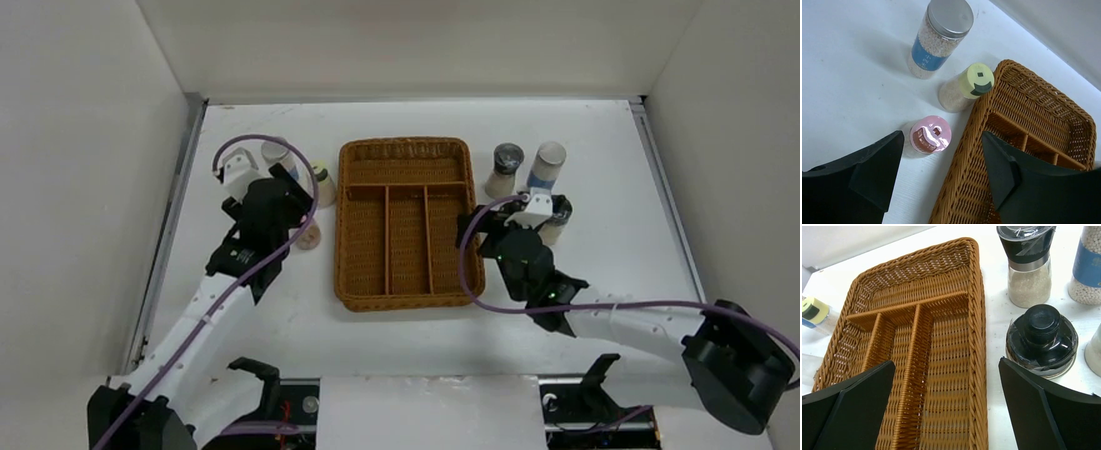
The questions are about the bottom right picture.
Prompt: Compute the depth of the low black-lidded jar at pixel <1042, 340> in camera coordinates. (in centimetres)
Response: 14.2 cm

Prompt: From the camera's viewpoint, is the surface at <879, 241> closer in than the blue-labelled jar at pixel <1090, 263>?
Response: nope

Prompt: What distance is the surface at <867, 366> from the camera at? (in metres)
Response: 0.292 m

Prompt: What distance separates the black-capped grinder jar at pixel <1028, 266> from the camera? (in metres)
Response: 0.216 m

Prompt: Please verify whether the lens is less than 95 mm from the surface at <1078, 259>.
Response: nope

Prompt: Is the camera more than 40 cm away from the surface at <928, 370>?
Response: nope

